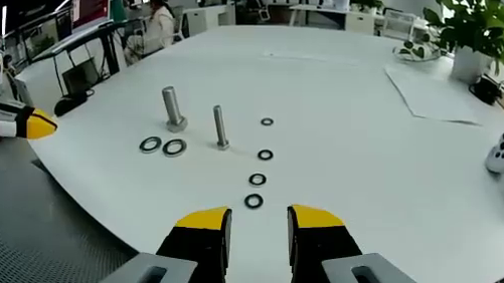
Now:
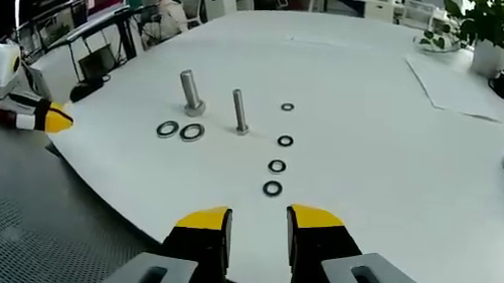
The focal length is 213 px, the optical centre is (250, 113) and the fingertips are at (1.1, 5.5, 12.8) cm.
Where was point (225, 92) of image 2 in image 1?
[206, 109]
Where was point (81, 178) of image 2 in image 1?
[67, 192]
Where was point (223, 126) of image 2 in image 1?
[205, 142]
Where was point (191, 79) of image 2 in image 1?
[173, 96]
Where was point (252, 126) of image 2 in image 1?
[232, 142]
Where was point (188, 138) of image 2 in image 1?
[170, 153]
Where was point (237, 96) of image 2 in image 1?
[218, 112]
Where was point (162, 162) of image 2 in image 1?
[145, 177]
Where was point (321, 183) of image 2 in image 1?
[301, 194]
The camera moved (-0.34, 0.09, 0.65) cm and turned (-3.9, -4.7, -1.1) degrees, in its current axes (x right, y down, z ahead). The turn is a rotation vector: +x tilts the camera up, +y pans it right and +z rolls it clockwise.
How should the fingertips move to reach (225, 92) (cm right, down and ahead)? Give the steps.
Same point in image 1: (206, 109)
Lens distortion: small
With the camera's turn undone = (206, 109) rotated by (3.9, 4.7, 1.1) degrees = (224, 94)
Parallax in y = 94 - 92 = 2 px, too small to triangulate
Depth by eye ≈ 36.8 cm
Right of the camera = (x - centre x) * depth / focal length = (225 - 250) * 36.8 / 213 = -4.3 cm
Down from the camera = (y - centre y) * depth / focal length = (92 - 113) * 36.8 / 213 = -3.6 cm
From the fingertips = (right, down, depth) - fingertips = (-4.3, -3.6, 36.8) - (1.1, 5.5, 12.8) = (-5.4, -9.1, 24.0) cm
Would closing now pinch that exact spot? no
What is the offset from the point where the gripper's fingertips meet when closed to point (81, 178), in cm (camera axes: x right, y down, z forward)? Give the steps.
Same point in image 1: (67, 192)
Lens distortion: too large to triangulate
Depth by eye ≈ 22.0 cm
Right of the camera ≈ -24.0 cm
Down from the camera ≈ 9.2 cm
From the fingertips = (right, down, depth) - fingertips = (-24.0, 9.2, 22.0) - (1.1, 5.5, 12.8) = (-25.1, 3.7, 9.2) cm
Would closing now pinch that exact spot? no
